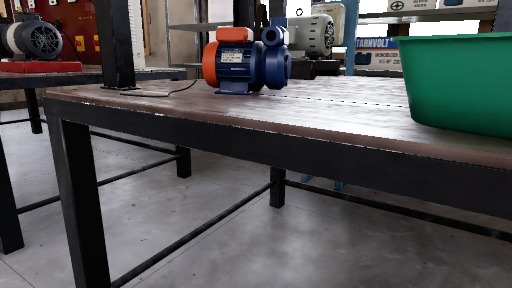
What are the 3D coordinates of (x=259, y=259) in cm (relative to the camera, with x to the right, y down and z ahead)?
(1.6, 52.5, 141.3)

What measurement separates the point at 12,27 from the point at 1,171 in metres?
0.720

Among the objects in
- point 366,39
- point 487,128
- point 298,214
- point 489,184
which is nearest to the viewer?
point 489,184

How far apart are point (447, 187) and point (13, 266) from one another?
5.536ft

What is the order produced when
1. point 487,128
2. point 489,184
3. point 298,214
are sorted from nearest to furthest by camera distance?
point 489,184 < point 487,128 < point 298,214

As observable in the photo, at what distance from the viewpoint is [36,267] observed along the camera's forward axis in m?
1.343

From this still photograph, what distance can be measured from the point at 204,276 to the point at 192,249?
0.678ft

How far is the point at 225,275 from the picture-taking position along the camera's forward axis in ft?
4.289

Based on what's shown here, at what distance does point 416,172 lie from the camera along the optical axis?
0.338 metres

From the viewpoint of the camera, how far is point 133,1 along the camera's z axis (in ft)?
6.060

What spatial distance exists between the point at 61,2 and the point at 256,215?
1844 mm

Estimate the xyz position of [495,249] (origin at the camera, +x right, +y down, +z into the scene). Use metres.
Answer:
(1.162, 0.512, 1.508)

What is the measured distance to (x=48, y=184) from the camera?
7.209 ft

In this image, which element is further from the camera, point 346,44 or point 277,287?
point 346,44

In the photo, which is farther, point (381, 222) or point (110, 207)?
point (110, 207)

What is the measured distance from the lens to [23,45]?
4.852 feet

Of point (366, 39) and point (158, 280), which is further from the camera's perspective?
point (366, 39)

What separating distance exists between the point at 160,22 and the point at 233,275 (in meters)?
3.147

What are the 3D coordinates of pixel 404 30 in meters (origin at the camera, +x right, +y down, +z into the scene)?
(1.078, -0.824, 2.255)

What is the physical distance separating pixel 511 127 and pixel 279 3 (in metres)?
1.387

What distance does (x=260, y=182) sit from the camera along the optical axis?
7.467 feet

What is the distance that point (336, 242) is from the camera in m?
1.550

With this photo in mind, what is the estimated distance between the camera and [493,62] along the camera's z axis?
334 millimetres
